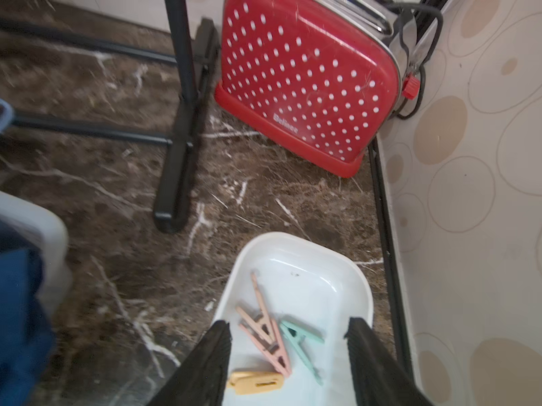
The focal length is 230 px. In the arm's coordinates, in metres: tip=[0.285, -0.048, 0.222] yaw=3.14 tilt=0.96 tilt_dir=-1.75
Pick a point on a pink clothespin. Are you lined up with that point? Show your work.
Pink clothespin: pixel (268, 341)
Where the gripper would land if lowered straight down: (249, 328)
Error right in the picture: about 0.023 m
Error up in the picture: about -0.013 m
Picture right, in the arm's axes = (cos(yaw), sin(yaw)) = (cos(3.14), sin(3.14)) = (-1.000, 0.002)
Picture up, in the arm's axes = (-sin(yaw), cos(yaw)) = (-0.002, -1.000)
Move = error right * picture right + error up * picture up = 0.023 * (-1.000, 0.002) + (-0.013) * (-0.002, -1.000) = (-0.023, 0.013) m
New position = tip + move = (0.285, -0.048) + (-0.023, 0.013) = (0.262, -0.035) m
Length of the move = sqrt((-0.023)^2 + 0.013^2) = 0.026 m
Lined up (within 0.02 m)? 0.026 >= 0.02, so no
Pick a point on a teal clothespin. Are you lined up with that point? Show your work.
Teal clothespin: pixel (295, 333)
Where the gripper would land if lowered straight down: (249, 328)
Error right in the picture: about 0.058 m
Error up in the picture: about -0.005 m
Picture right, in the arm's axes = (cos(yaw), sin(yaw)) = (cos(3.14), sin(3.14)) = (-1.000, 0.002)
Picture up, in the arm's axes = (-sin(yaw), cos(yaw)) = (-0.002, -1.000)
Move = error right * picture right + error up * picture up = 0.058 * (-1.000, 0.002) + (-0.005) * (-0.002, -1.000) = (-0.058, 0.005) m
New position = tip + move = (0.285, -0.048) + (-0.058, 0.005) = (0.227, -0.043) m
Length of the move = sqrt((-0.058)^2 + 0.005^2) = 0.058 m
Lined up (within 0.02 m)? 0.058 >= 0.02, so no
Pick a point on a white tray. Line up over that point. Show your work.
White tray: pixel (313, 285)
Where the gripper would land if lowered straight down: (249, 328)
Error right in the picture: about 0.085 m
Error up in the picture: about 0.049 m
Picture right, in the arm's axes = (cos(yaw), sin(yaw)) = (cos(3.14), sin(3.14)) = (-1.000, 0.002)
Picture up, in the arm's axes = (-sin(yaw), cos(yaw)) = (-0.002, -1.000)
Move = error right * picture right + error up * picture up = 0.085 * (-1.000, 0.002) + 0.049 * (-0.002, -1.000) = (-0.085, -0.049) m
New position = tip + move = (0.285, -0.048) + (-0.085, -0.049) = (0.200, -0.097) m
Length of the move = sqrt((-0.085)^2 + (-0.049)^2) = 0.098 m
Already lined up (within 0.02 m)? 0.098 >= 0.02, so no
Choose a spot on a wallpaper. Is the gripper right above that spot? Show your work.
Wallpaper: pixel (498, 164)
Where the gripper would land if lowered straight down: (249, 328)
Error right in the picture: about 0.284 m
Error up in the picture: about 0.171 m
Picture right, in the arm's axes = (cos(yaw), sin(yaw)) = (cos(3.14), sin(3.14)) = (-1.000, 0.002)
Picture up, in the arm's axes = (-sin(yaw), cos(yaw)) = (-0.002, -1.000)
Move = error right * picture right + error up * picture up = 0.284 * (-1.000, 0.002) + 0.171 * (-0.002, -1.000) = (-0.284, -0.170) m
New position = tip + move = (0.285, -0.048) + (-0.284, -0.170) = (0.001, -0.218) m
Length of the move = sqrt((-0.284)^2 + (-0.170)^2) = 0.331 m
Lined up (within 0.02 m)? 0.331 >= 0.02, so no
